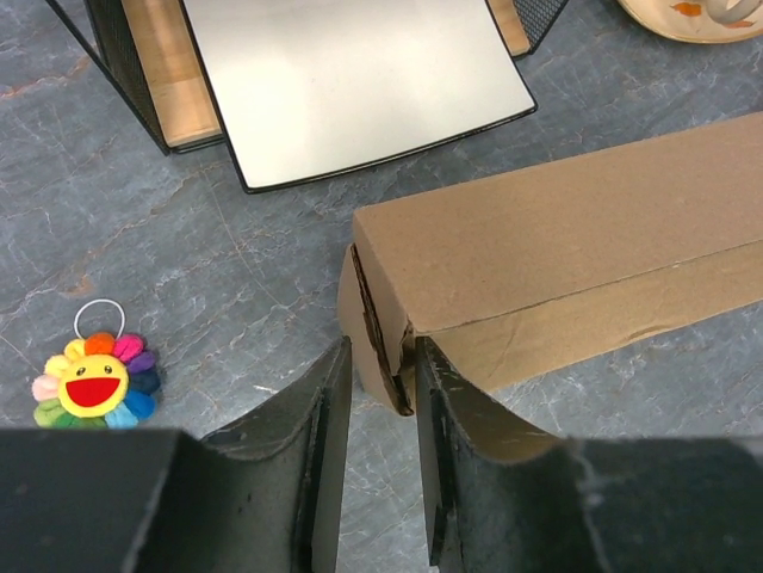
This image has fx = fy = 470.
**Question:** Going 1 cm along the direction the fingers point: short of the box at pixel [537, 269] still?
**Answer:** yes

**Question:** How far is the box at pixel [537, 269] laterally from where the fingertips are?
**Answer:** right by 0.053 m

